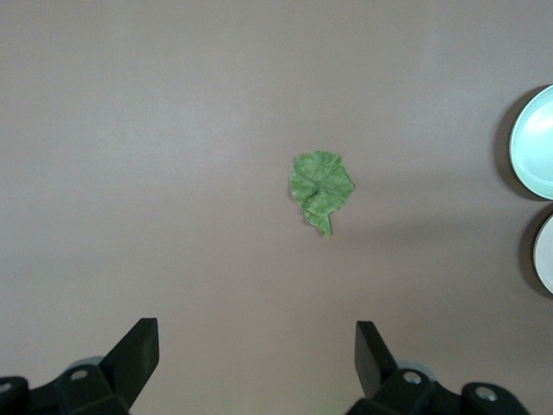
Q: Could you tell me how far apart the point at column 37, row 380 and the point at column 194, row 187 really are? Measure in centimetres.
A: Roughly 52 centimetres
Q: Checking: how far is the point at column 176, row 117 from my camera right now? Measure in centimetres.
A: Roughly 58 centimetres
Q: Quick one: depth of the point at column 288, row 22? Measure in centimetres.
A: Roughly 55 centimetres
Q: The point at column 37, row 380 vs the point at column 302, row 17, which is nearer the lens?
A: The point at column 302, row 17
